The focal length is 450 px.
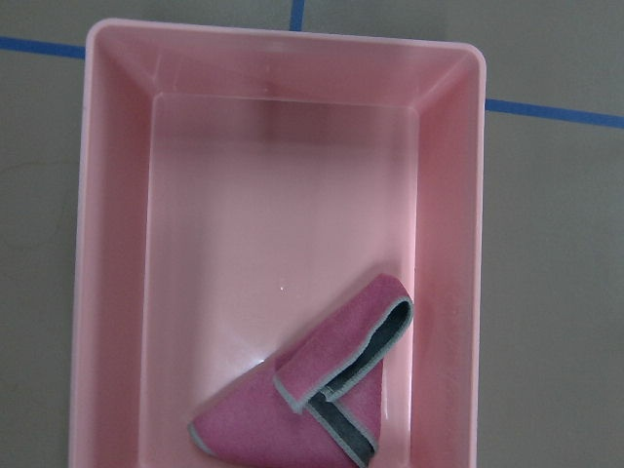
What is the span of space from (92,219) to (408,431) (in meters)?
0.295

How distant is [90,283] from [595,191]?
1.341 feet

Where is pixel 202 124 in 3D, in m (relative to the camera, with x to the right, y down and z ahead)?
(-0.091, -0.089, 0.371)

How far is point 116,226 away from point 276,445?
0.206 m

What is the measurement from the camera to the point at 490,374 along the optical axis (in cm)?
38.6

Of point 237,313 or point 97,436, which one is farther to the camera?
point 237,313

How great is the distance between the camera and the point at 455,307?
0.306 metres

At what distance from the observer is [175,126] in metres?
0.370

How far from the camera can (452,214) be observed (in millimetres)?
317

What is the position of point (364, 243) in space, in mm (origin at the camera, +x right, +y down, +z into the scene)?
(43, 9, 378)

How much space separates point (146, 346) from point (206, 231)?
0.105 metres

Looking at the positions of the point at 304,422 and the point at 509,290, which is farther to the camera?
the point at 509,290

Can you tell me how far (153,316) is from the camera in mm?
366

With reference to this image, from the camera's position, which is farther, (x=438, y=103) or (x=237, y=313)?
(x=237, y=313)

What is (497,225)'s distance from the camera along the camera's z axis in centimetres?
38.9

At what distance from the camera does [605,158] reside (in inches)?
15.63

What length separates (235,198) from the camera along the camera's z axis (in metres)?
0.372

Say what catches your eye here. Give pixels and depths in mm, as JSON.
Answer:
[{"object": "brown blue-taped table", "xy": [546, 244], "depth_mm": 392}, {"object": "pink plastic bin", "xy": [112, 244], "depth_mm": 307}, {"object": "folded pink cloth", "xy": [312, 400], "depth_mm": 358}]
